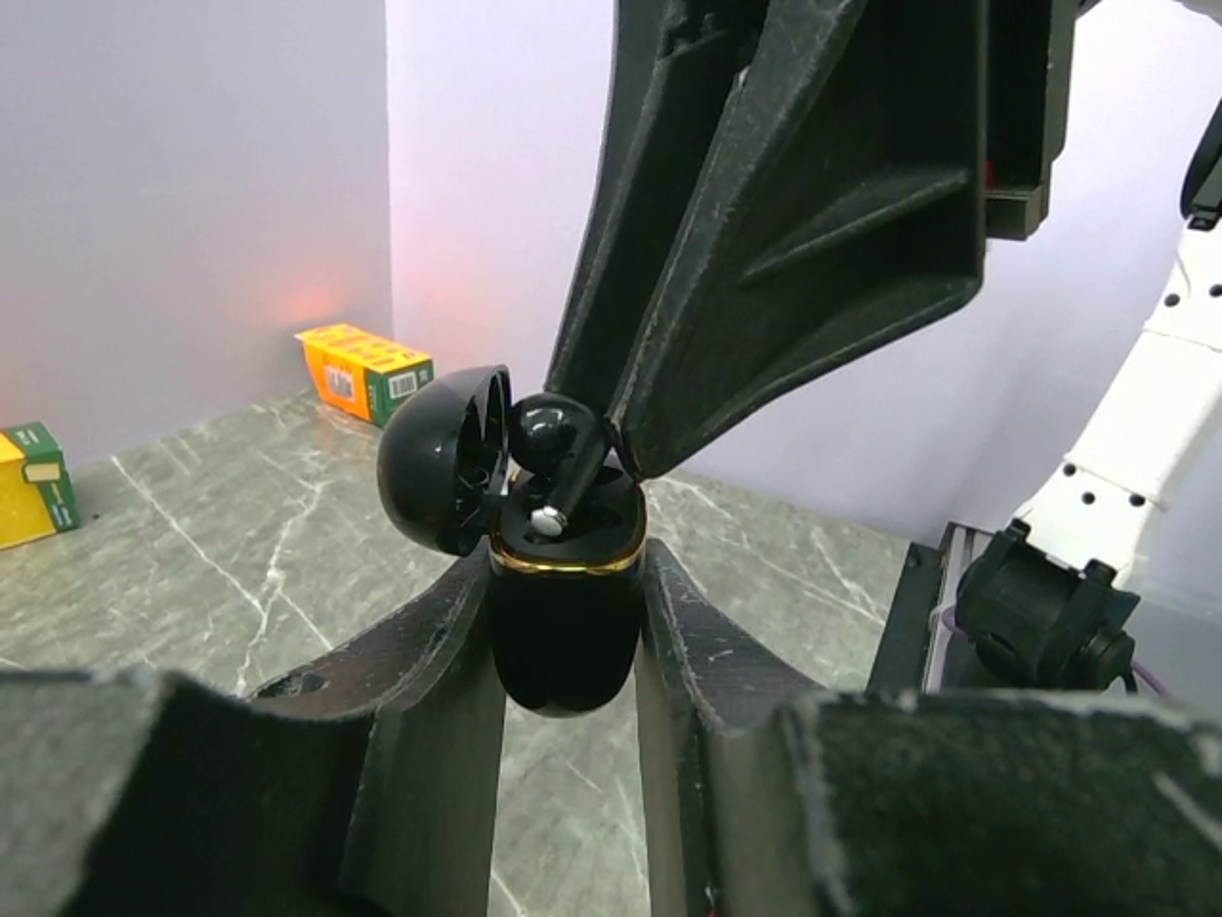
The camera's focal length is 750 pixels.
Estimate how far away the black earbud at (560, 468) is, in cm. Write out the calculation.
Actual size ≈ 1.5 cm
Opposite edges: (511, 444), (591, 484)
Size in the image = √((591 - 511)² + (484 - 444)²) = 89 px
Depth = focal length × actual size / size in the image = 750 × 1.5 / 89 = 12.6 cm
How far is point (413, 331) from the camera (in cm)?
97.6
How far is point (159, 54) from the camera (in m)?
0.64
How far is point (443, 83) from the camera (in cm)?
81.5
